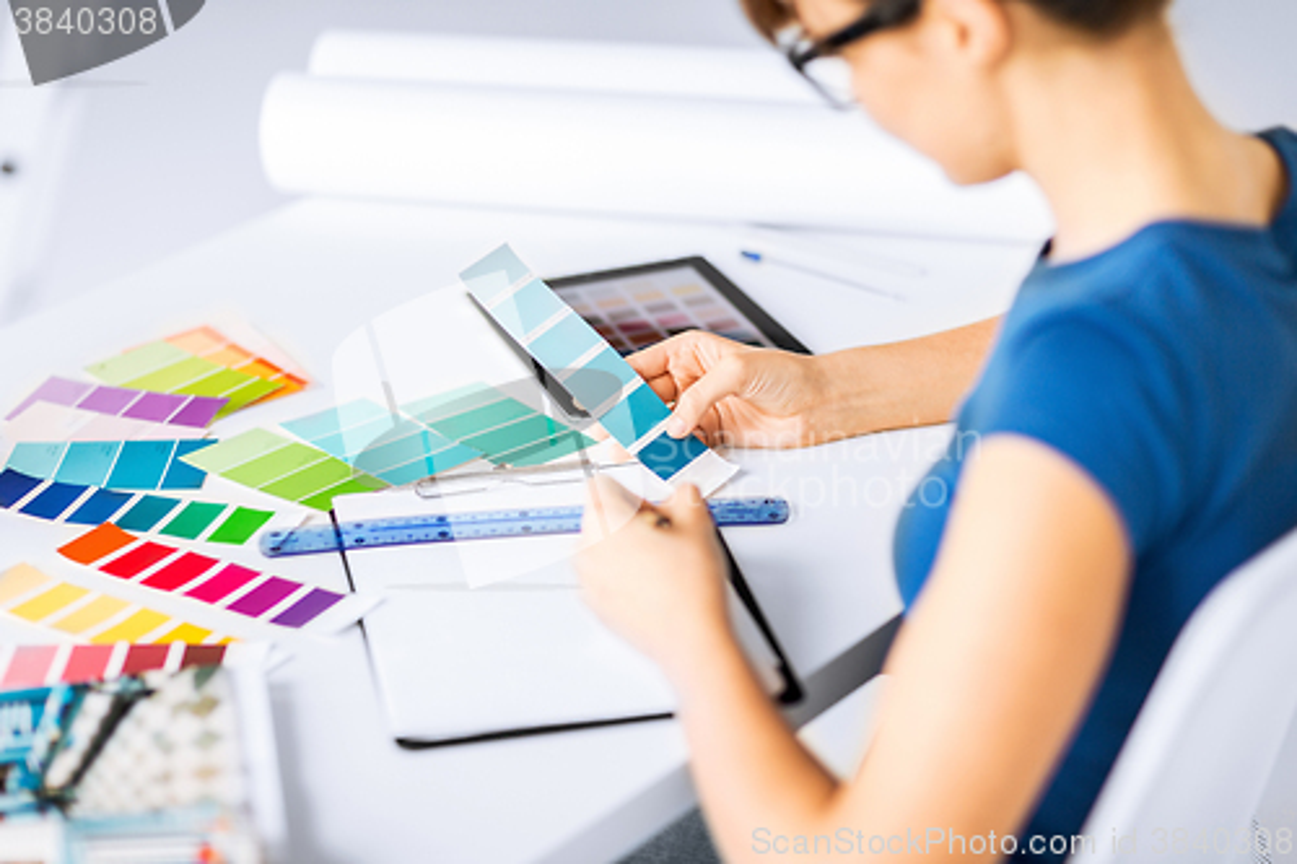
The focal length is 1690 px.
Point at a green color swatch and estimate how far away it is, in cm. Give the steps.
Position in the image: (182, 377)
Edges: (86, 367), (281, 387)
Apparent span = sqrt((281 - 86)**2 + (387 - 367)**2) = 196 px
Actual span ~ 12.6 cm
Depth = focal length * actual span / apparent span = 1690 * 12.6 / 196 = 108.6 cm
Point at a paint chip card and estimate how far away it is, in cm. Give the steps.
Position in the image: (590, 369)
Edges: (478, 263), (714, 489)
Apparent span = sqrt((714 - 478)**2 + (489 - 263)**2) = 327 px
Actual span ~ 20.1 cm
Depth = focal length * actual span / apparent span = 1690 * 20.1 / 327 = 103.9 cm
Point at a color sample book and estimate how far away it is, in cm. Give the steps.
Position in the image: (214, 582)
Edges: (68, 543), (359, 618)
Apparent span = sqrt((359 - 68)**2 + (618 - 543)**2) = 301 px
Actual span ~ 16.2 cm
Depth = focal length * actual span / apparent span = 1690 * 16.2 / 301 = 91.0 cm
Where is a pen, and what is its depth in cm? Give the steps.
Position in the image: (815, 273)
Edges: (740, 250), (901, 299)
Apparent span = sqrt((901 - 740)**2 + (299 - 250)**2) = 168 px
Actual span ~ 12.7 cm
Depth = focal length * actual span / apparent span = 1690 * 12.7 / 168 = 127.8 cm
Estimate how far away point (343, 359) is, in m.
1.110
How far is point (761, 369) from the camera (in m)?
1.022
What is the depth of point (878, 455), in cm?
103.1
